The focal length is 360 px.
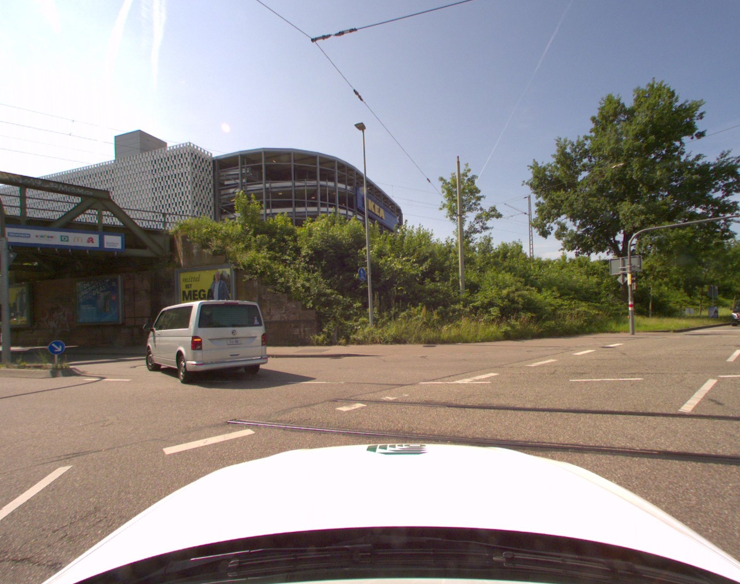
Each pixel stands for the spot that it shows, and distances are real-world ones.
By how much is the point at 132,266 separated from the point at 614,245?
4024 centimetres

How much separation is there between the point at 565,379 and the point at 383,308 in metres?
11.6

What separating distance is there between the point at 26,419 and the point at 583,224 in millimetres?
43035

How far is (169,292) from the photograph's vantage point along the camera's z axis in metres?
20.9

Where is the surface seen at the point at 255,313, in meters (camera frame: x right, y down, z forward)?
(-2.77, 0.52, 9.07)

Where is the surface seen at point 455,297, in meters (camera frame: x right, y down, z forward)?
(4.87, 0.32, 20.16)

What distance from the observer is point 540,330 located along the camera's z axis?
17.5 meters

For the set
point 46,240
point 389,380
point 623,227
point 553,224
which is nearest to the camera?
point 389,380

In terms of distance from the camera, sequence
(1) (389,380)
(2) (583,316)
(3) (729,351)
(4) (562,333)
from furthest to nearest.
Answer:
1. (2) (583,316)
2. (4) (562,333)
3. (3) (729,351)
4. (1) (389,380)

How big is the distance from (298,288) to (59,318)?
56.5 ft

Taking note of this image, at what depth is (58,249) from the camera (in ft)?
62.9

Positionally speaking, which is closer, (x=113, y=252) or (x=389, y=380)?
(x=389, y=380)

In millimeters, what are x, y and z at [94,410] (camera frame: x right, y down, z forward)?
(-4803, 2071, 6595)

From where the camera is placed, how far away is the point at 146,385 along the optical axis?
8.83 m

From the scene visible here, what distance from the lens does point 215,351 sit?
327 inches

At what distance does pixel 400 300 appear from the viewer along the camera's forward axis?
18939 millimetres

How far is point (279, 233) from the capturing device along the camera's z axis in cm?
2282

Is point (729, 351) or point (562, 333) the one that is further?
point (562, 333)

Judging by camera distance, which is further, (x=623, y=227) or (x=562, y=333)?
(x=623, y=227)

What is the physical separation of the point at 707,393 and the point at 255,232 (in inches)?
875

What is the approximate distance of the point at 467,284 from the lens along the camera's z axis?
20166 mm

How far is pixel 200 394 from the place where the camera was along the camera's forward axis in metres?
7.63

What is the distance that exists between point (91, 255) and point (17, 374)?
34.6ft
